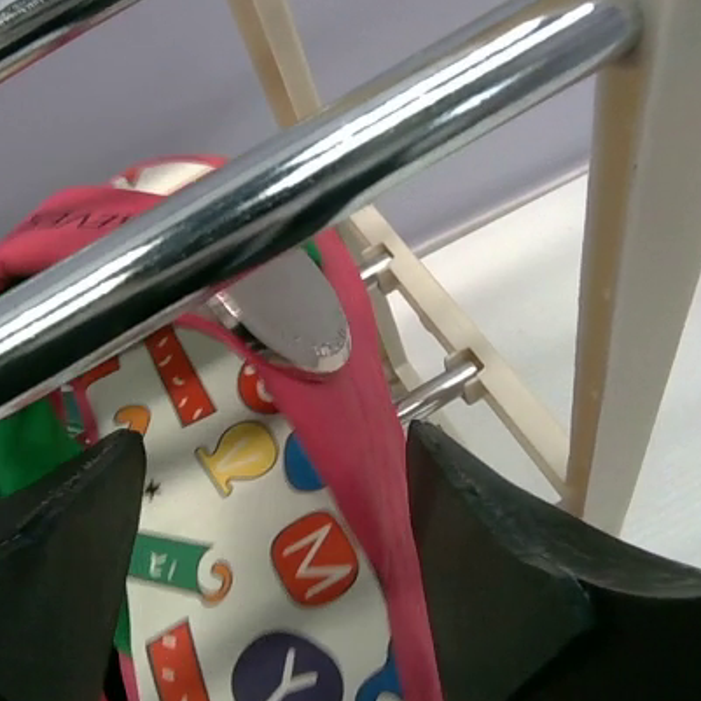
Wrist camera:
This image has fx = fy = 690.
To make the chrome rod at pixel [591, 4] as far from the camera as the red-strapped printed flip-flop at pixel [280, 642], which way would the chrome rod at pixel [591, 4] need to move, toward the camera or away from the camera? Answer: away from the camera
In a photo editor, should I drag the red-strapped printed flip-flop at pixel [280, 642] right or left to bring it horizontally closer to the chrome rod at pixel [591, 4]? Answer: right
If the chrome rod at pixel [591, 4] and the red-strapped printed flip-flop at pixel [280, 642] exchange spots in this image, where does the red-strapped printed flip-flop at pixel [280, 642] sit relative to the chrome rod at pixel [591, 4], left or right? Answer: right
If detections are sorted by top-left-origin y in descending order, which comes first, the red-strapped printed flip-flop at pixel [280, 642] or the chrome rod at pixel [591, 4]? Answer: the red-strapped printed flip-flop
